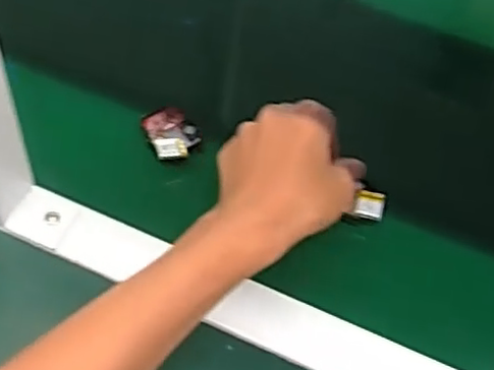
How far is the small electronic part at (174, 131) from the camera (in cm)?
51.5
